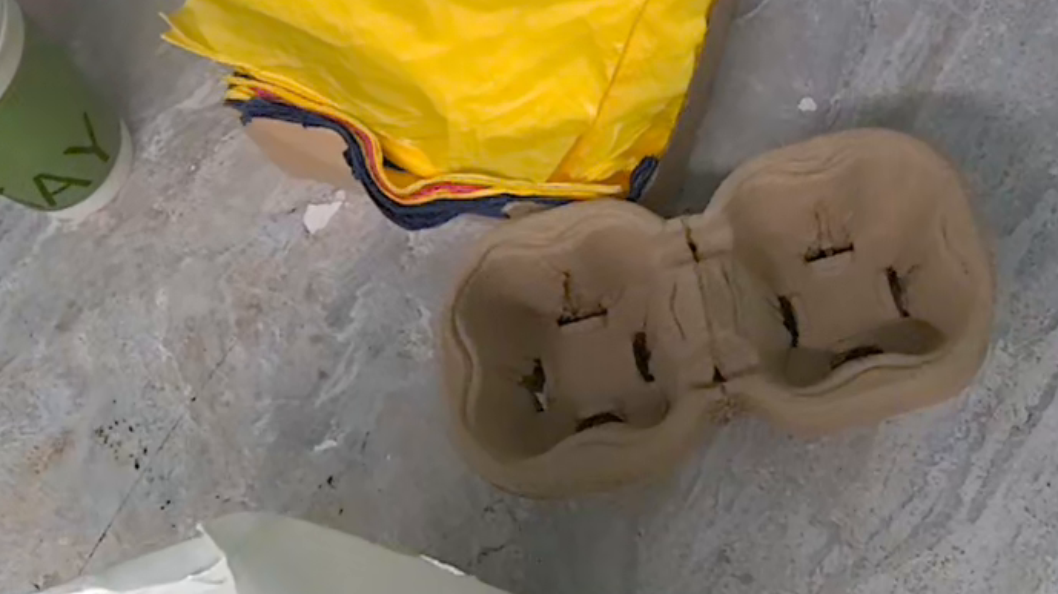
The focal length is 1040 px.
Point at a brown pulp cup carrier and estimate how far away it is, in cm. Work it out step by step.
Pixel: (800, 309)
Opposite edges: (446, 381), (986, 244)
Size in pixels = √((986 - 446)² + (381 - 244)²) = 557 px
True size ≈ 21.7 cm
Depth = focal length · true size / size in pixels = 1040 · 21.7 / 557 = 40.5 cm
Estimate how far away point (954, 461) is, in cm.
44.5
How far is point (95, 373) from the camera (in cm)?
51.2
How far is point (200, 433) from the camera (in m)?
0.49
